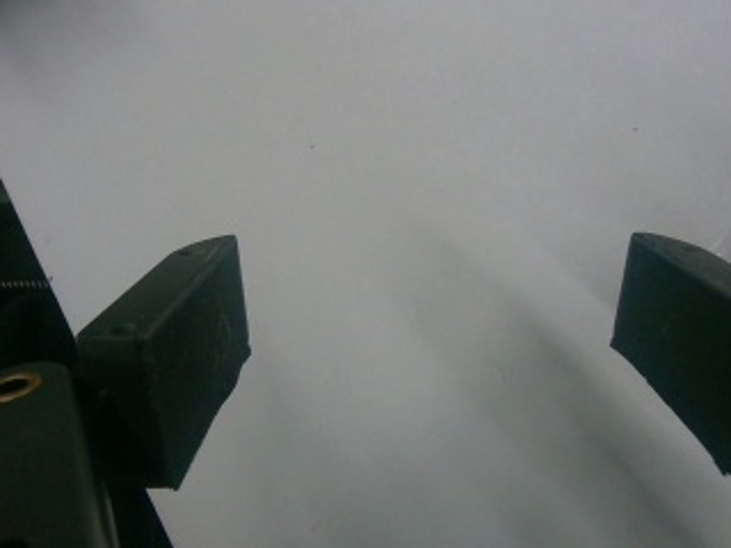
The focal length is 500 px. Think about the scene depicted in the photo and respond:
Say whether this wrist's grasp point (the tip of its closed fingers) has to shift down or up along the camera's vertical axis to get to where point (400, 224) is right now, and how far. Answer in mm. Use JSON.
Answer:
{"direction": "up", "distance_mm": 23}

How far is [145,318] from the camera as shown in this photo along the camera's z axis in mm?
73

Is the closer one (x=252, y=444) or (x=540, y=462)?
(x=540, y=462)

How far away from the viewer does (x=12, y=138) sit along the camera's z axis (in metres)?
0.259

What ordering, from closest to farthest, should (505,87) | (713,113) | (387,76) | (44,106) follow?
(713,113) < (505,87) < (387,76) < (44,106)

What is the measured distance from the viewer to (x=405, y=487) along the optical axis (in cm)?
13.1

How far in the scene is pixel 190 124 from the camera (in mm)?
219

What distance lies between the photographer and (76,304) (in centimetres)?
19.8

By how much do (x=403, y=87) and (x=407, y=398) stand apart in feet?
0.379

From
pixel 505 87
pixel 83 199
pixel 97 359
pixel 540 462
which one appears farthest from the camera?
pixel 83 199

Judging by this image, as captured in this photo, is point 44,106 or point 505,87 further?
point 44,106

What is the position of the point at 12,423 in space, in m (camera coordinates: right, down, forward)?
(-0.044, 0.019, 0.065)

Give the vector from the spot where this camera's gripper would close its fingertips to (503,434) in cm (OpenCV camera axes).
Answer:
(2.0, 3.6, 1.6)

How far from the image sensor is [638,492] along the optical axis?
0.113 m

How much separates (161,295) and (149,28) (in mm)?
235

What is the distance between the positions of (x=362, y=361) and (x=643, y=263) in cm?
8.5

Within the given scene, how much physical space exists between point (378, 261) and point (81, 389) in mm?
101

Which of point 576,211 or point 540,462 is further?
point 576,211

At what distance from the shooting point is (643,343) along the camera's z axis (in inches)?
3.54

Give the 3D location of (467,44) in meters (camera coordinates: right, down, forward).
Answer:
(0.039, -0.087, 0.186)

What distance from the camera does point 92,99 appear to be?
0.251 metres

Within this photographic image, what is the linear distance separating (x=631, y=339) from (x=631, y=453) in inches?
1.58

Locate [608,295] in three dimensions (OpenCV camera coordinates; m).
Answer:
(0.067, 0.006, 0.132)

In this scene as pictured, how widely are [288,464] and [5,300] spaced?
6.66 inches

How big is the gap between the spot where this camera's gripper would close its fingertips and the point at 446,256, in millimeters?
45

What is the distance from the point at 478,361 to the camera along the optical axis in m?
0.138

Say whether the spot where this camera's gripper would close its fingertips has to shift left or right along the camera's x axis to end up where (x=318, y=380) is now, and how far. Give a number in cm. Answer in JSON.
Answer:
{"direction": "left", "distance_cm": 3.0}
